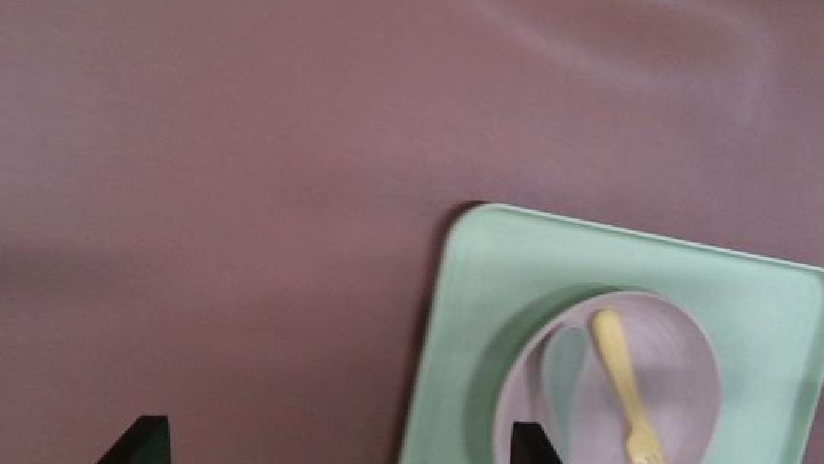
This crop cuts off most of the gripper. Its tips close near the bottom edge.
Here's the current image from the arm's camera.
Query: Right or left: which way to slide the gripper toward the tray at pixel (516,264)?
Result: Right
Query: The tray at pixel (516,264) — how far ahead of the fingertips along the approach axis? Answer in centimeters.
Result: 25.4 cm
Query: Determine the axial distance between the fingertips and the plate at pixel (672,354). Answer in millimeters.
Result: 282 mm
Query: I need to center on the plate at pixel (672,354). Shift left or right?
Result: Right
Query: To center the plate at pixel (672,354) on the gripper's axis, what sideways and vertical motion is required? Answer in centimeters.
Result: Right by 24.1 cm / down by 5.6 cm
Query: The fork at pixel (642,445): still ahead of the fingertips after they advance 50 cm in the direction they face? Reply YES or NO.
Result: NO
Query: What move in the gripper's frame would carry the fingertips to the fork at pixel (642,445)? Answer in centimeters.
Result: Right by 21.6 cm / down by 12.5 cm / forward by 27.1 cm
